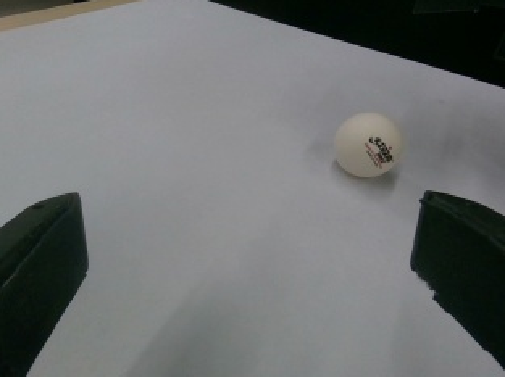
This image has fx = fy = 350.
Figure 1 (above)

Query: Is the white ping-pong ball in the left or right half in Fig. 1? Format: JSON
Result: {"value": "right"}
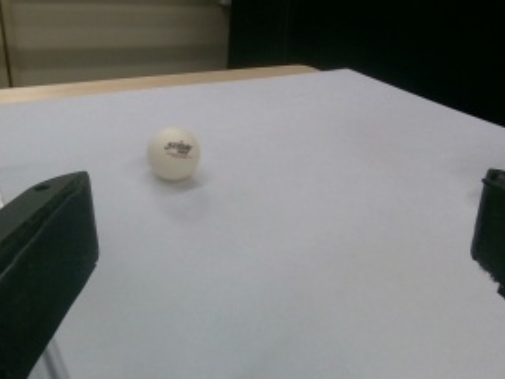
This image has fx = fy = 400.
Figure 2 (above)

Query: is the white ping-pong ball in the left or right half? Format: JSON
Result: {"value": "left"}
